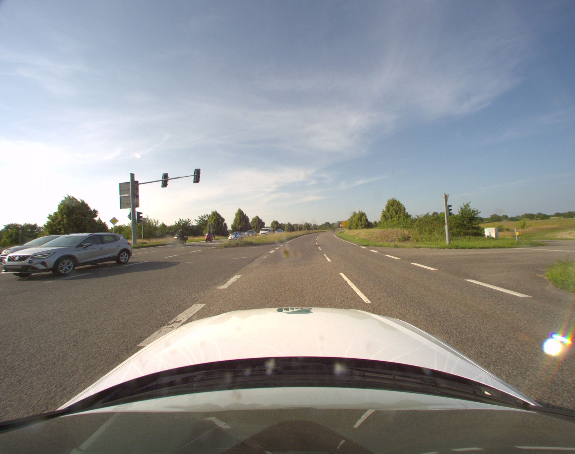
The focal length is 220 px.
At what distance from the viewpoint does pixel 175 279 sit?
6891mm

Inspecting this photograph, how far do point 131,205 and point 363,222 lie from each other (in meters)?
44.9

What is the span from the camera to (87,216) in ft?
103

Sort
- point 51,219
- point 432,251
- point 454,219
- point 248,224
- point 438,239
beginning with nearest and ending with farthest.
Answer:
point 432,251 < point 438,239 < point 454,219 < point 51,219 < point 248,224

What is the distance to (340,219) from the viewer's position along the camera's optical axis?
241 feet

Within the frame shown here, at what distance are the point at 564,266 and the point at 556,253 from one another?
253 inches

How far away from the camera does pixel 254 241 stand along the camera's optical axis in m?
21.7

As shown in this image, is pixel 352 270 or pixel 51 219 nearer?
pixel 352 270

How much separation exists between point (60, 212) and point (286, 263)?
124ft

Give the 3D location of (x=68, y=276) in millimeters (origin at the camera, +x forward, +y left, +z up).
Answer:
(7684, 7975, -1797)

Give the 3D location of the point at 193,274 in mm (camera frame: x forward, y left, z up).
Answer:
(7763, 3552, -1721)

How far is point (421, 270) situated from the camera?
25.6 feet

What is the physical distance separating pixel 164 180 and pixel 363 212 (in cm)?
4391

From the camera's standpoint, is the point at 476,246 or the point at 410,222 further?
the point at 410,222

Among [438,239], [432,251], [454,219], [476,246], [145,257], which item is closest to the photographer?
[145,257]

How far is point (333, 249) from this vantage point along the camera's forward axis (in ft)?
53.1

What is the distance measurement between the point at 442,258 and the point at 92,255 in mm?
15832

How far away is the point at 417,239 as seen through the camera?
67.9 ft

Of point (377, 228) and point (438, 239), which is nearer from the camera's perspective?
point (438, 239)

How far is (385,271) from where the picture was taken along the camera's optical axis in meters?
7.82

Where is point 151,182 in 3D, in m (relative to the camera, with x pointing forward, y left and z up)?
(21.06, 13.71, 4.17)

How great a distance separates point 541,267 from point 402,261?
443 cm

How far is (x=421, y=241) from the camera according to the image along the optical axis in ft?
65.6
